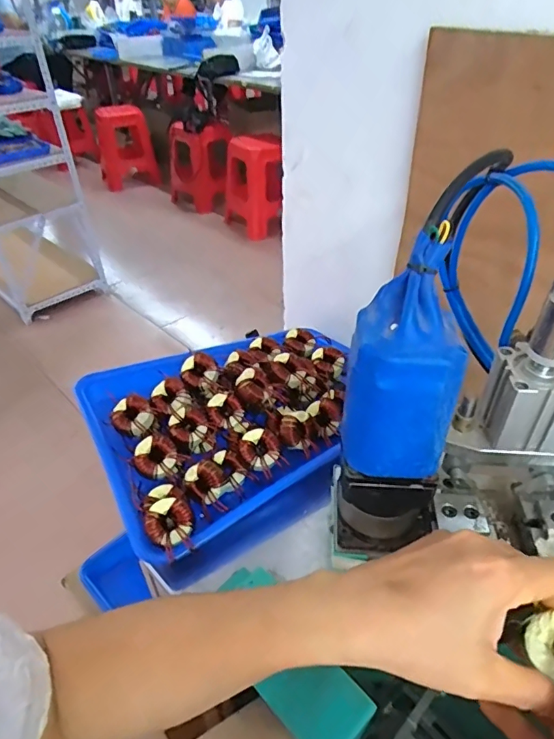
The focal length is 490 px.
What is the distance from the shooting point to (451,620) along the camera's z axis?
24.5 cm

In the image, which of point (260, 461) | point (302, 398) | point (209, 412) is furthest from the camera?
point (302, 398)

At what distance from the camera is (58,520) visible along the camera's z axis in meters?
1.724

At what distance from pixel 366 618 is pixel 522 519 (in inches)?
6.71

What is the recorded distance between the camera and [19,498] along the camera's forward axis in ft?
5.559

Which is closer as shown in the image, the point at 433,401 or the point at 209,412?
the point at 433,401

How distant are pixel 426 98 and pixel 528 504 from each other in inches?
13.76

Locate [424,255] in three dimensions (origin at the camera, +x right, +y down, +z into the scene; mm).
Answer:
(77, -59, 252)

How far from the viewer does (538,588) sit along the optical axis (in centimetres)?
25.6

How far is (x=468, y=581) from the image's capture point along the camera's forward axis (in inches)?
9.82

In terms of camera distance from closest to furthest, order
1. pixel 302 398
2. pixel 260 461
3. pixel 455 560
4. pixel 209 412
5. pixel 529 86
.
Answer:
pixel 455 560
pixel 529 86
pixel 260 461
pixel 209 412
pixel 302 398

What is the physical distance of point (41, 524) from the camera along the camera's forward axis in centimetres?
171.9

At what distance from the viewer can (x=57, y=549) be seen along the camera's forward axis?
67.97 inches

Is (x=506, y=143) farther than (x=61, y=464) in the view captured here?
No

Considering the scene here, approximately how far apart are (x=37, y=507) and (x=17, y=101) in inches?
65.87

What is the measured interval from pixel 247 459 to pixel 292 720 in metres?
0.280

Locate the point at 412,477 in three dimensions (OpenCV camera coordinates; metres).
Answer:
(0.084, 0.067, 0.301)

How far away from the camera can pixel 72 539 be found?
1736mm

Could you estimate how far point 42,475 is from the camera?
5.567 ft

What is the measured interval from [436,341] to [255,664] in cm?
19.9

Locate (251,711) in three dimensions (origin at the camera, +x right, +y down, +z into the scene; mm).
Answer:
(-31, 420, 597)

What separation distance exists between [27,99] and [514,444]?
8.110ft
